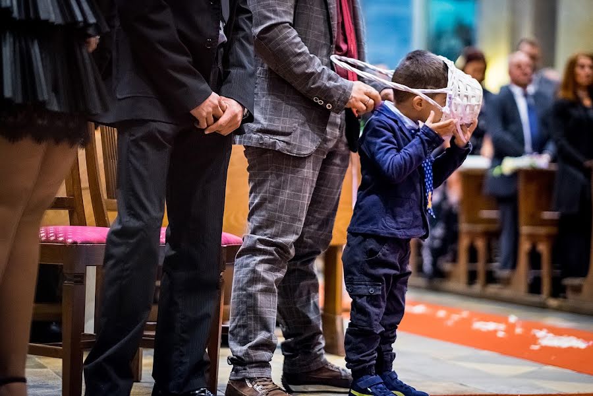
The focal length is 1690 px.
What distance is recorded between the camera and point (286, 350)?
18.6 feet

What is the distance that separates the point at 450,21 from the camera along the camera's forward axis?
89.4 ft

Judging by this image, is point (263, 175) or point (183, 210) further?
point (263, 175)

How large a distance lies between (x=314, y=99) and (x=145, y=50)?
1165mm

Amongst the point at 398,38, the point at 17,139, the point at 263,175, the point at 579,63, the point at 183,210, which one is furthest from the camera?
the point at 398,38

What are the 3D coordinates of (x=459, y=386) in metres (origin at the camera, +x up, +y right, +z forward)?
(-0.66, 0.57, 5.90)

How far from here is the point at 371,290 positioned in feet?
16.3

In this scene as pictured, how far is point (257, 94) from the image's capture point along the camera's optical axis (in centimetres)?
515

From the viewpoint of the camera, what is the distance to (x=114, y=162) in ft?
19.1

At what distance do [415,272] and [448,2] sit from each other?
1254cm

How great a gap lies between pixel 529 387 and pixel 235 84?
2154 millimetres

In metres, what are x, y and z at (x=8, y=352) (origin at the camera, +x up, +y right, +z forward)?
(-0.34, -0.64, 3.76)

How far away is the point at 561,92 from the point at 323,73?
7.30 meters

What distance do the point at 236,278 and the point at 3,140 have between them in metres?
1.61

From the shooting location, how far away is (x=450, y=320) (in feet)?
33.6

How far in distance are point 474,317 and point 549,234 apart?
6.10 feet

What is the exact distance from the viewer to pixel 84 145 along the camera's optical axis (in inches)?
151

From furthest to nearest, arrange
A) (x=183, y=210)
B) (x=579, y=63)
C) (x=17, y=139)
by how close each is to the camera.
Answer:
(x=579, y=63)
(x=183, y=210)
(x=17, y=139)

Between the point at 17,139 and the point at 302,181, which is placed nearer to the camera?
the point at 17,139

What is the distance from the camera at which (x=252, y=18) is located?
4691 mm

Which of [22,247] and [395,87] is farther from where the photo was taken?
[395,87]

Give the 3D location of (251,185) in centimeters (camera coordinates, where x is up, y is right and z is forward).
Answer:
(4, -14, 513)

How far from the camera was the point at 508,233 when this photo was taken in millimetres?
12719
